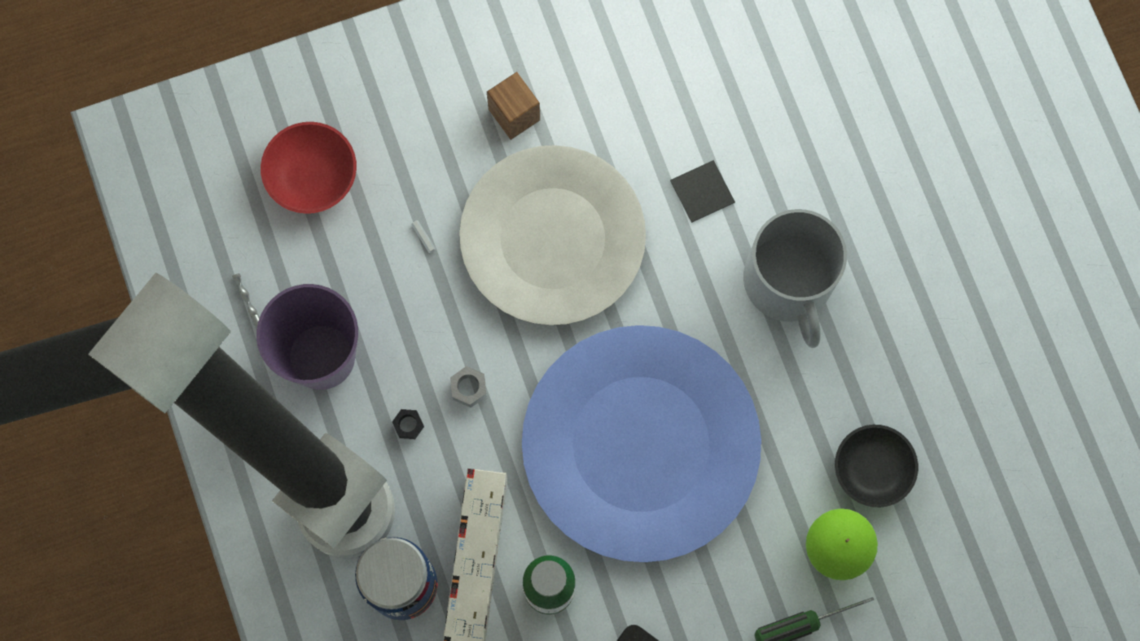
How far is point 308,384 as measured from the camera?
66.46 inches

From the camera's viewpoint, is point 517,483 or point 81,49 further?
point 81,49

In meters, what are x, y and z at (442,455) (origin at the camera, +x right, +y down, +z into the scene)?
(-0.119, 0.126, 1.764)

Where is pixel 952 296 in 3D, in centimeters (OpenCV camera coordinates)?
(36.5, -2.3, 180.1)

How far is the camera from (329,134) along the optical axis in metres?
1.812

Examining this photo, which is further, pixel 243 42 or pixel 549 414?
pixel 243 42

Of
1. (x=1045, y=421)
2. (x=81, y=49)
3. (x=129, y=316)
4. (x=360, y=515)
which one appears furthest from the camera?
(x=81, y=49)

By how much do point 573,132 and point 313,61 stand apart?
0.265 m

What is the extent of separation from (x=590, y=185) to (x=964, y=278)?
36.9 cm

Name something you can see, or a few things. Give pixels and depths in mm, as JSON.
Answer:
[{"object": "nut", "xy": [464, 375], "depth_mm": 1765}, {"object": "block", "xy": [513, 105], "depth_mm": 1784}]

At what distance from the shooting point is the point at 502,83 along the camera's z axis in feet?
5.869

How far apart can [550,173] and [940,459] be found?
1.500 ft

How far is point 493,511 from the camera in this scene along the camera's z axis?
5.596 feet

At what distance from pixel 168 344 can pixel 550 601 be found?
0.492 meters

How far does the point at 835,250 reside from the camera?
5.759 feet

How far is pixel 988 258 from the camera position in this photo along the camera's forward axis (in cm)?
181.0

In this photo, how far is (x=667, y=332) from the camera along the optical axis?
1.777 m

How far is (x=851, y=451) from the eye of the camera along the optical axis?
176.1 centimetres
